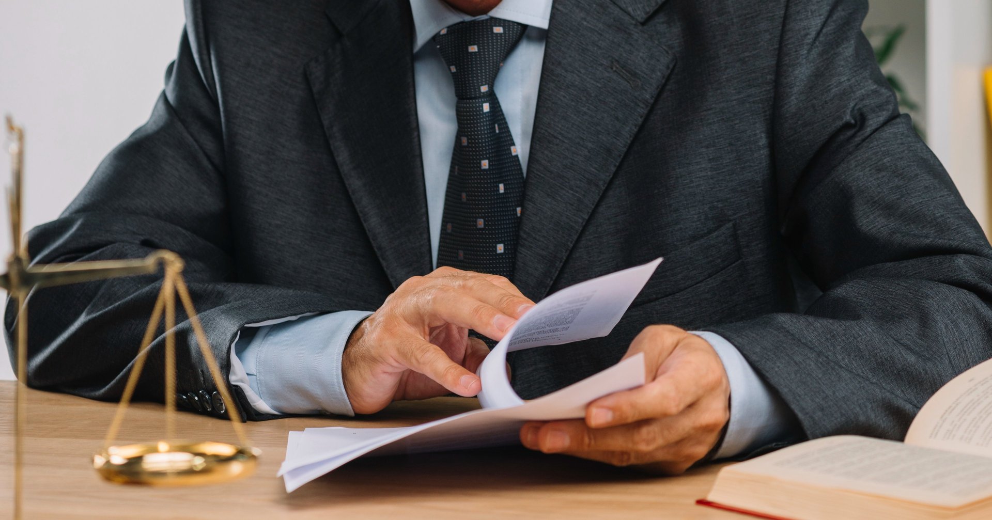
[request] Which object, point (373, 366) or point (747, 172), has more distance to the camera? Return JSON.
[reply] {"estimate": "point (747, 172)"}
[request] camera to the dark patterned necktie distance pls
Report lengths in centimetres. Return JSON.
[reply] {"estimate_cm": 115.3}
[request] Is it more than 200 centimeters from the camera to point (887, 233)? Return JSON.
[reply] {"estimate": false}
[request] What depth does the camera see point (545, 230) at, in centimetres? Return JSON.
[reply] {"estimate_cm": 111.4}
